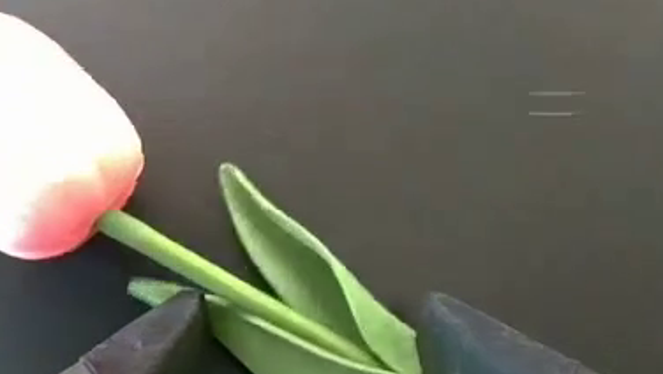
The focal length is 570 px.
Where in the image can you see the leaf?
(314, 297)

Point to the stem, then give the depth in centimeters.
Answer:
[245,299], 9.6 centimeters

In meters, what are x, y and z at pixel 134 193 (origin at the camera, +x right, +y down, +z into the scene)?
(-0.038, 0.001, 0.105)

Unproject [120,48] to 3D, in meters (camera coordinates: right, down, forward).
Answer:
(-0.042, -0.028, 0.112)

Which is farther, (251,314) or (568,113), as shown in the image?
(568,113)

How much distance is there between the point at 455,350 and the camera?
0.089 meters

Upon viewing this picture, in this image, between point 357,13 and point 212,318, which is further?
point 357,13

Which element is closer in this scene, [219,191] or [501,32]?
[219,191]

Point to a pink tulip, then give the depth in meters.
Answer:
(6,119), 0.080 meters

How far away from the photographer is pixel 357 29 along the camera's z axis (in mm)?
124

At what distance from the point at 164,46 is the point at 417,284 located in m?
0.069

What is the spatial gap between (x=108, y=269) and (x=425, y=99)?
0.072 metres

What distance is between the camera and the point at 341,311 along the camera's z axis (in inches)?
3.99

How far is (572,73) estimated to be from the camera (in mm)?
132

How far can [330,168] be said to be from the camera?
0.115 metres

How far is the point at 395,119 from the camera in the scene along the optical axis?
0.396 ft

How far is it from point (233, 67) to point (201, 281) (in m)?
0.045

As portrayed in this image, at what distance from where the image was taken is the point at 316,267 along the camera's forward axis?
0.334 ft

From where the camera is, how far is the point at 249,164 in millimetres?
112

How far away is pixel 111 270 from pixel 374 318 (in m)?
0.048
